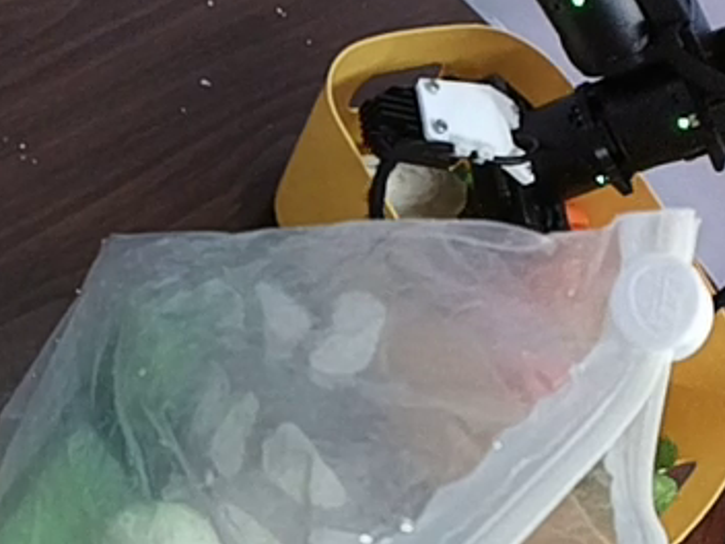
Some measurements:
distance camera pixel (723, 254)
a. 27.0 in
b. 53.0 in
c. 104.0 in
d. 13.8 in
a
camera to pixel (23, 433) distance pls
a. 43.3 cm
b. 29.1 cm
b
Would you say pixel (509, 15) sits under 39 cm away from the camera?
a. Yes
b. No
b
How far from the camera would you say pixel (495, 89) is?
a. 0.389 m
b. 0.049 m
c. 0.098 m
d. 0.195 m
a
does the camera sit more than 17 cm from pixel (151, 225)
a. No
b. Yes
b
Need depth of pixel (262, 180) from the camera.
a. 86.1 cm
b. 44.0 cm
b
